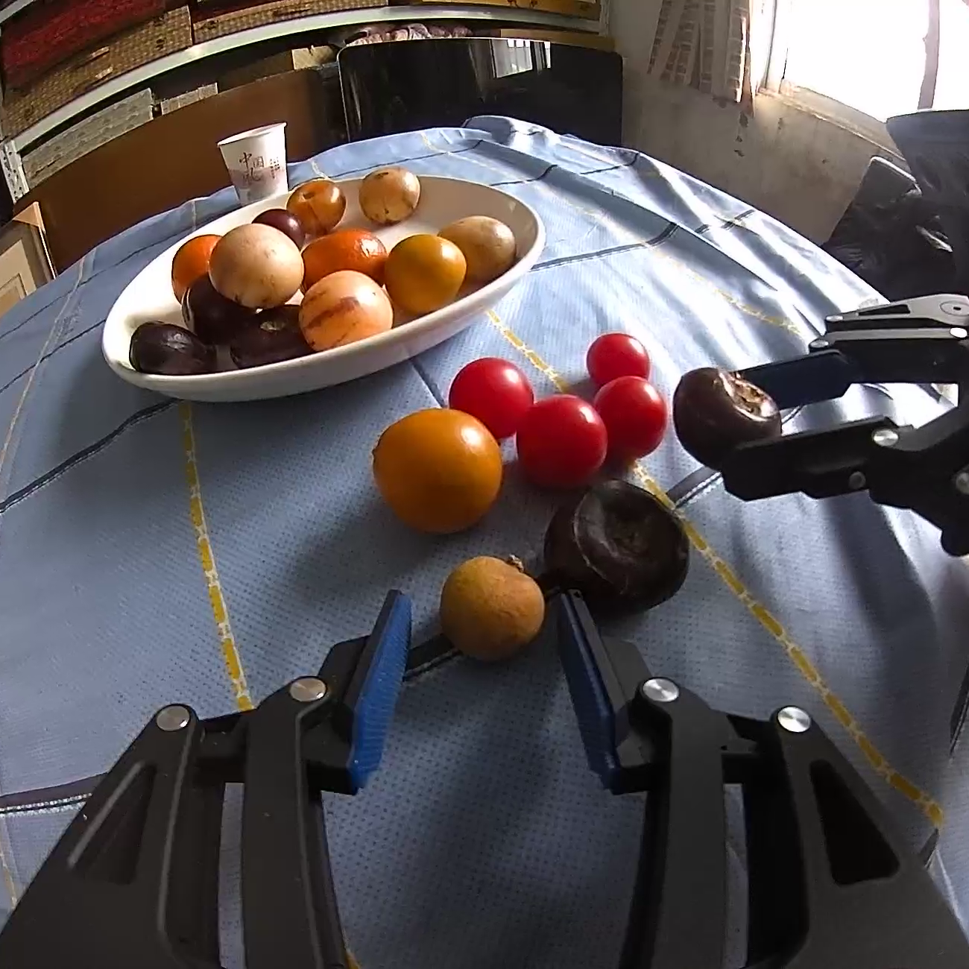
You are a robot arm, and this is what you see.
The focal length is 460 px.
How broad is the orange @ (437, 462) in cm?
3.6
Before I do anything, I need to know how wide the small brown fruit @ (490, 607) is. Use cm.
2.7
Looking at this photo, what's the depth of the paper cup @ (255, 156) in cm?
31.6
Find the depth of the blue cloth. Use cm.
12.5
